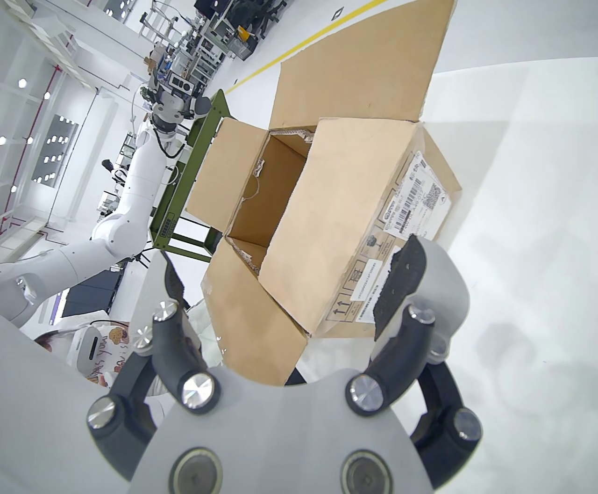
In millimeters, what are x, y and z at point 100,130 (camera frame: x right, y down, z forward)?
(-4680, -2674, 5229)

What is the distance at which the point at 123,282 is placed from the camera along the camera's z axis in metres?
4.382

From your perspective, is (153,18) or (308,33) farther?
(153,18)

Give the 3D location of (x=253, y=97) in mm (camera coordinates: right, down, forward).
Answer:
(-511, -1968, 3045)

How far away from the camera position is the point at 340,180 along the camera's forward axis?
247 mm

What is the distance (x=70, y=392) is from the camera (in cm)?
28.3

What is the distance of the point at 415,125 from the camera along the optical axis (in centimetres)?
19.7

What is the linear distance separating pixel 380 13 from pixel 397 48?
53 millimetres

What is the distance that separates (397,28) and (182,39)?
19.667ft

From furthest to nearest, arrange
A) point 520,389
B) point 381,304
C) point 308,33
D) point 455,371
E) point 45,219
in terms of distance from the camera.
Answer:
point 45,219 > point 308,33 > point 455,371 > point 520,389 > point 381,304

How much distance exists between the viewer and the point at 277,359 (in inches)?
9.65

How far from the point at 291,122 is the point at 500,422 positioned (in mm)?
471

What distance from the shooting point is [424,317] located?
72 millimetres

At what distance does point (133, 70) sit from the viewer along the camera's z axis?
492.7 cm

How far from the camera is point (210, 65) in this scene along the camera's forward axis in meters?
4.707

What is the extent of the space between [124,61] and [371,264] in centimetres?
730.1

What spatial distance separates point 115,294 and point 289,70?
5331mm

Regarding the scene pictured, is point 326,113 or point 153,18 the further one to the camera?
point 153,18

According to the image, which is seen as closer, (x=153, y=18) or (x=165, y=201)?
(x=165, y=201)

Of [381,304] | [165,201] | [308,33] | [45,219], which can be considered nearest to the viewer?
[381,304]

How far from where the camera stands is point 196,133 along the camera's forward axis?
0.945 metres

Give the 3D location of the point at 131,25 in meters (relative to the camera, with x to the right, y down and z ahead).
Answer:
(-3.667, -4.954, 4.670)

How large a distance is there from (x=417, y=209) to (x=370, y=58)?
175 millimetres
